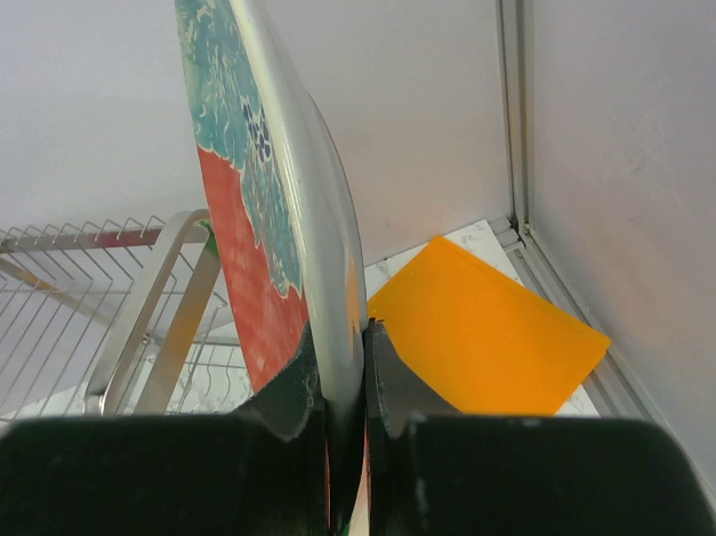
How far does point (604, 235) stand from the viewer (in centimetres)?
52.0

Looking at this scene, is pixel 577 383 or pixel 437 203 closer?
pixel 577 383

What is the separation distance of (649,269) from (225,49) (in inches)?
18.14

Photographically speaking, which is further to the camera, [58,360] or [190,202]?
[58,360]

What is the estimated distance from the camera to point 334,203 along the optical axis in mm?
91

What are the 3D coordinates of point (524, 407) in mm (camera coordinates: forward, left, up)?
(578, -216, -182)

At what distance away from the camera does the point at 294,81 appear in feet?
0.294

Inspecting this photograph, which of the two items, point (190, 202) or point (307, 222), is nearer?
point (307, 222)

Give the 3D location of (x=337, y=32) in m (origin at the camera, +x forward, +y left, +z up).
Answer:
(0.475, 0.022, 0.252)

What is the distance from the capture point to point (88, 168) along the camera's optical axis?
522 mm

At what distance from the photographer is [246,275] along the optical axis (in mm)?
252

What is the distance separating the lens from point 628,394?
573 mm

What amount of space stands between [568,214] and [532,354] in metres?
0.195

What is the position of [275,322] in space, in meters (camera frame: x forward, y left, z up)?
(0.224, 0.041, -0.027)

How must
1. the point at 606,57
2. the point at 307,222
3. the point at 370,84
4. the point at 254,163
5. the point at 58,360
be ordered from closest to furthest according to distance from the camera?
the point at 307,222, the point at 254,163, the point at 606,57, the point at 370,84, the point at 58,360

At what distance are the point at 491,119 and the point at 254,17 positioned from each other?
1.903 ft

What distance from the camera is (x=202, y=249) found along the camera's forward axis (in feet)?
1.279

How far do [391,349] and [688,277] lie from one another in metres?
0.404

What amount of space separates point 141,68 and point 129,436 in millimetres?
516

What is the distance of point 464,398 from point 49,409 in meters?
0.785

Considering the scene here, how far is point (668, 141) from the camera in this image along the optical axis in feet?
1.158

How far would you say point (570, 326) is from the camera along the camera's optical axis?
2.035ft

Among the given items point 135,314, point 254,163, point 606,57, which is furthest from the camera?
point 606,57
